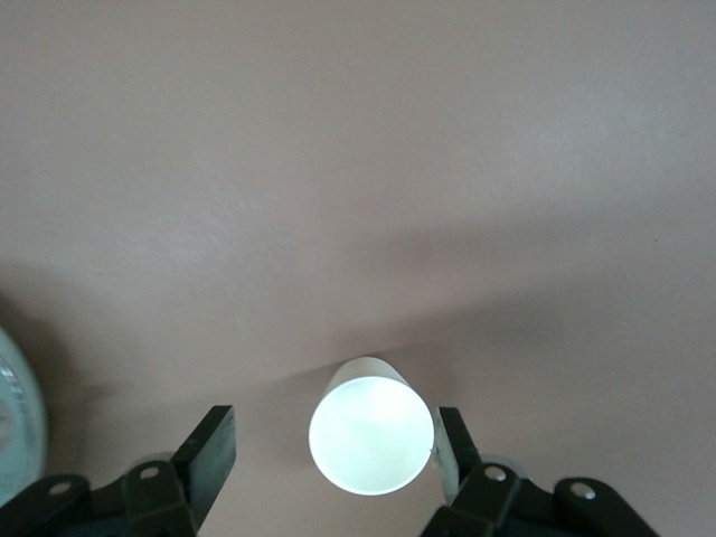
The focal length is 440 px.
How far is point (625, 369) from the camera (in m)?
0.357
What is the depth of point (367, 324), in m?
0.345
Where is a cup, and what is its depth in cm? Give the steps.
Pixel: (382, 448)
Opposite edges: (326, 389), (415, 478)
Apparent span = √((415 - 326)² + (478 - 389)²) = 126 px
Actual span ≈ 7.7 cm
Depth = focal length · actual span / apparent span = 440 · 7.7 / 126 = 26.9 cm
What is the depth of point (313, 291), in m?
0.341
